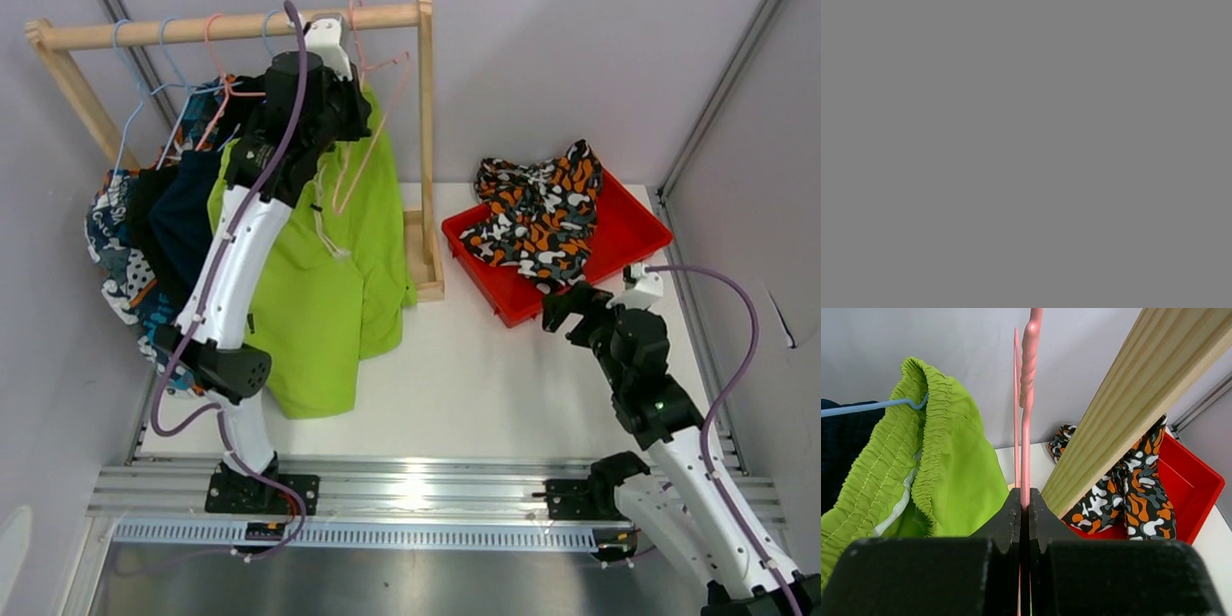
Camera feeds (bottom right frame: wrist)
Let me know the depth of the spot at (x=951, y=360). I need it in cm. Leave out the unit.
40.1
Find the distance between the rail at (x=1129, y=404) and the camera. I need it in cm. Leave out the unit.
17.2
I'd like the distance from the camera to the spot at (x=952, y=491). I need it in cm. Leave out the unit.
34.0
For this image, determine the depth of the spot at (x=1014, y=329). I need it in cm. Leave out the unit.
37.7
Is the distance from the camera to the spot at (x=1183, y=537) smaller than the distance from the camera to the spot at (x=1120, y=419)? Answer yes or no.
No
